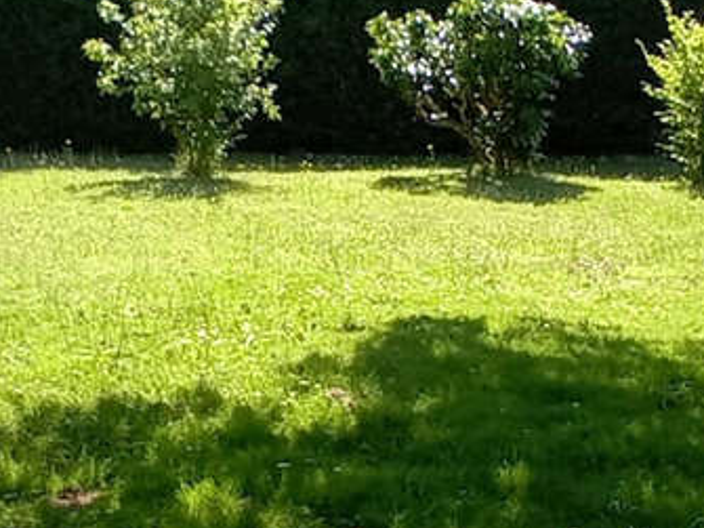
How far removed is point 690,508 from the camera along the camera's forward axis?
415cm

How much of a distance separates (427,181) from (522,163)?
4.48 ft

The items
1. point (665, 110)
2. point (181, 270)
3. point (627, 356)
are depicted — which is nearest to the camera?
point (627, 356)

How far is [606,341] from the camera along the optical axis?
21.0ft

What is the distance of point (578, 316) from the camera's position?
23.0 ft

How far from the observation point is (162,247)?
8.90 meters

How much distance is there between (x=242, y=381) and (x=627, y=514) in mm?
2034

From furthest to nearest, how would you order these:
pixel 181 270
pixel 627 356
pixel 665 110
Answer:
pixel 665 110, pixel 181 270, pixel 627 356

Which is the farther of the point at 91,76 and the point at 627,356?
the point at 91,76

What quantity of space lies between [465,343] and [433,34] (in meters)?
7.45

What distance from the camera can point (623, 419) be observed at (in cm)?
505

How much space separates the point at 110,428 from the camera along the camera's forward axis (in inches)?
196

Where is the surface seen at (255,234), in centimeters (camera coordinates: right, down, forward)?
(-70, -22, 952)

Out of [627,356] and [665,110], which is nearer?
[627,356]

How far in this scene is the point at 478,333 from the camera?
257 inches

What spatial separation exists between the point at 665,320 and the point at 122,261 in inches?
135

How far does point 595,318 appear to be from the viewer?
22.9ft

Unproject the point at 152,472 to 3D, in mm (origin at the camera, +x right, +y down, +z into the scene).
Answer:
(-680, 706, 4469)

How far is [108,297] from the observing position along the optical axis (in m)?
7.23

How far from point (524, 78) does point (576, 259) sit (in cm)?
465

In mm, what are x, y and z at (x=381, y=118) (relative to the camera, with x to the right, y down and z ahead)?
(365, -1803, 16183)

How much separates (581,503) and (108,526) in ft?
4.86
